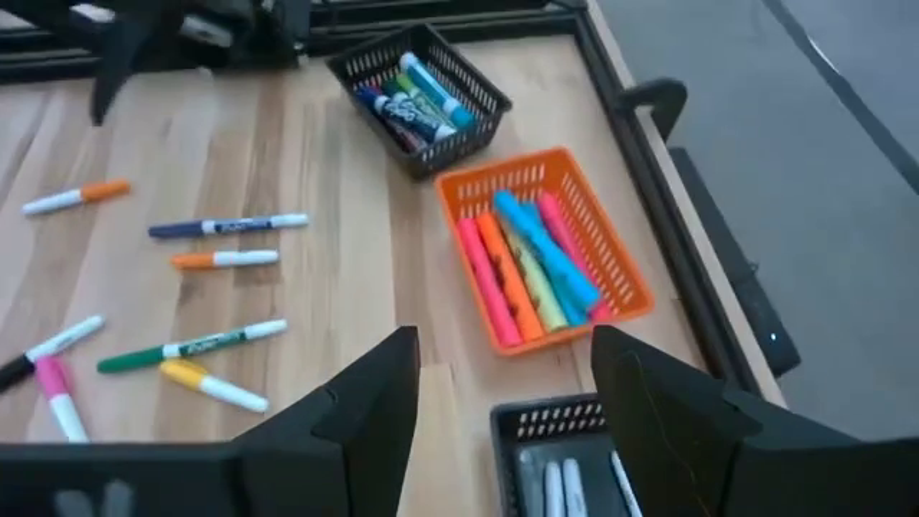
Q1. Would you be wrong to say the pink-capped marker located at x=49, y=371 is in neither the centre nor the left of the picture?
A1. Yes

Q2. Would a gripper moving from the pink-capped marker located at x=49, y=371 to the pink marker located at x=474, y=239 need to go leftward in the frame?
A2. No

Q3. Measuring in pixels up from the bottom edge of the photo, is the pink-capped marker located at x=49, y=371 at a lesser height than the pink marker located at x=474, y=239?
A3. Yes

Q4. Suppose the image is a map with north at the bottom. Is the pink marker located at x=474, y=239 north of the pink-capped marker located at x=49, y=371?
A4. No

